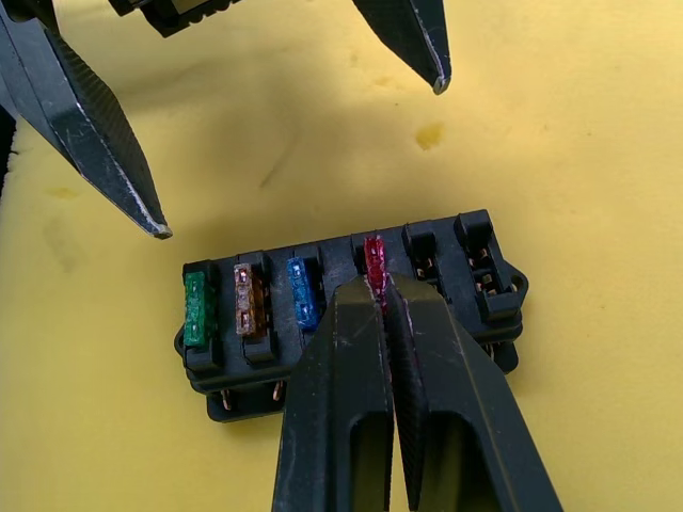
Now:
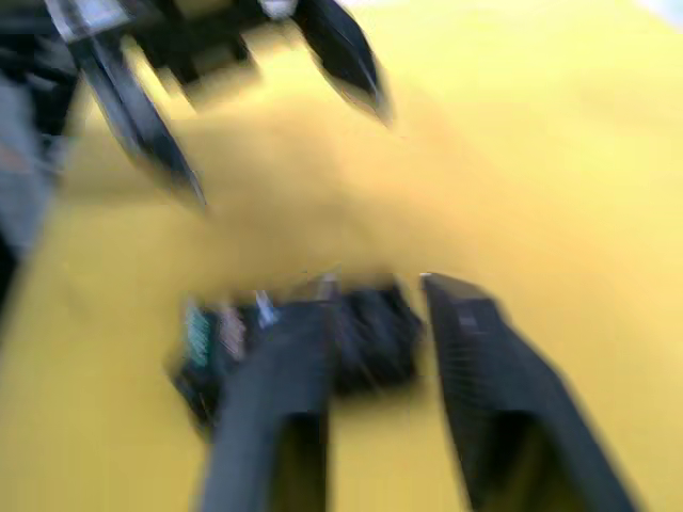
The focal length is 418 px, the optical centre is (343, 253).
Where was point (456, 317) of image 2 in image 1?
on the gripper
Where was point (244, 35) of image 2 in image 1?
out of view
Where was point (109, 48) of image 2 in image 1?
out of view
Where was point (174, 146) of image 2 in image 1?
moved
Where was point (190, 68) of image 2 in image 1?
moved
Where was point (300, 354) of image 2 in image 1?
on the gripper
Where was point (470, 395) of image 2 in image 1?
on the gripper
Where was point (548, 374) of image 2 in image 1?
on the gripper
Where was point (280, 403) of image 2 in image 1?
on the gripper
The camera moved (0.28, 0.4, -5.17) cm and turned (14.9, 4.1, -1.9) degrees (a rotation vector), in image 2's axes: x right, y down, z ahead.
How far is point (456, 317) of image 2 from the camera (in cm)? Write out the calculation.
Same point in image 1: it moves with the camera, so can't triangulate
Depth ≈ 7.7 cm
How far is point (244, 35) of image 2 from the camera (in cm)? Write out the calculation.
Same point in image 1: out of view, so can't triangulate
Depth ≈ 18.5 cm
